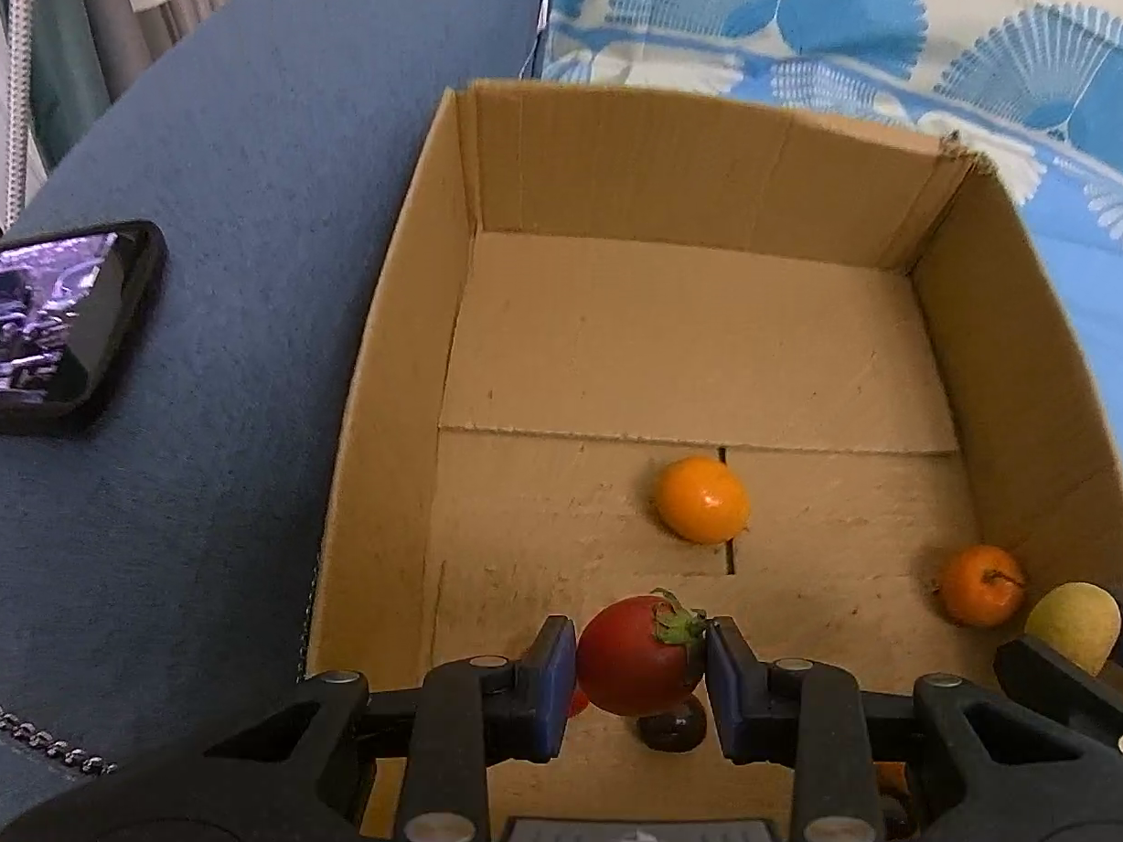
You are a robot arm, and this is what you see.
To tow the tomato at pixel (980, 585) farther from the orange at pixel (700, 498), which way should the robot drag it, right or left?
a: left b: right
b: right
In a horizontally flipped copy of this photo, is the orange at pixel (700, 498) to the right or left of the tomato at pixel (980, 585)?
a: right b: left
a: right
